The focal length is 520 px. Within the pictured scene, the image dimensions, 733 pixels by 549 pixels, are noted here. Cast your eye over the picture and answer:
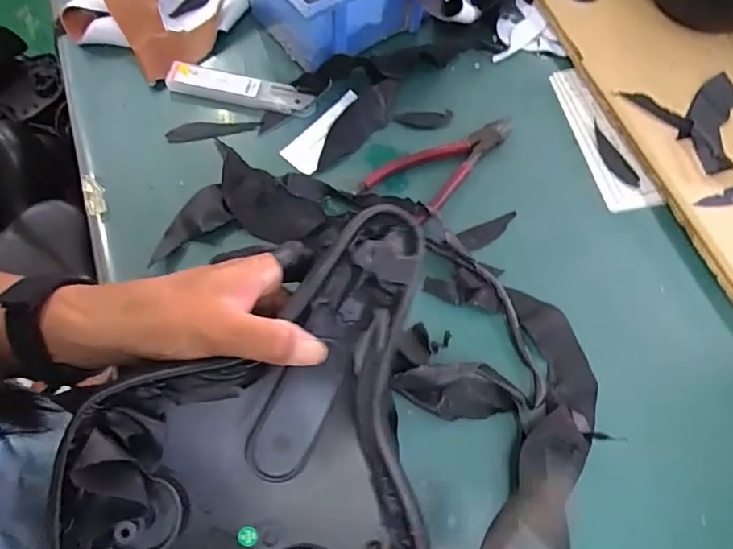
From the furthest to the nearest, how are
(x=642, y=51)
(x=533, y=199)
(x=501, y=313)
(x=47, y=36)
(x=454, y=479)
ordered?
(x=47, y=36), (x=642, y=51), (x=533, y=199), (x=501, y=313), (x=454, y=479)

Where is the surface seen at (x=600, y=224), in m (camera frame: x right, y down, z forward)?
(0.191, -0.041, 0.428)

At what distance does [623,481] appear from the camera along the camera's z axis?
1.118ft

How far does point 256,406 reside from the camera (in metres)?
0.283

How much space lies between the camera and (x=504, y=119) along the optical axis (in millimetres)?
452

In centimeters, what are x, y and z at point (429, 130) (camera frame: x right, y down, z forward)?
(5.5, -12.5, 45.5)

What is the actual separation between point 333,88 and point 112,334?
0.298 meters

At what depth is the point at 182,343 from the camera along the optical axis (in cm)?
25.6

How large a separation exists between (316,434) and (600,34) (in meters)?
0.441

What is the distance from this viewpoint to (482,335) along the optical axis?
0.383m

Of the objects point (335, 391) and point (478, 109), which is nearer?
point (335, 391)

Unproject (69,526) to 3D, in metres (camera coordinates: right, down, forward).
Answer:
(-0.143, 0.122, 0.252)

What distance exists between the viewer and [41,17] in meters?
1.431

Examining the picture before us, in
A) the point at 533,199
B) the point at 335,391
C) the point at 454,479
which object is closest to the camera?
the point at 335,391

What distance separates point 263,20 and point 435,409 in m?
0.380

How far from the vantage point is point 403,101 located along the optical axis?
18.22 inches

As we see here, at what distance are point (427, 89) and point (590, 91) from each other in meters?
0.146

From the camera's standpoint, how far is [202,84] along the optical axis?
452 mm

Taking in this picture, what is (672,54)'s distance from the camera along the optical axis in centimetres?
48.7

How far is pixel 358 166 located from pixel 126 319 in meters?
0.238

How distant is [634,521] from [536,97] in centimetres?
34.5

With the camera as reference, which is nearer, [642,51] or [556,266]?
[556,266]

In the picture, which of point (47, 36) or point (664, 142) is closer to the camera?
point (664, 142)
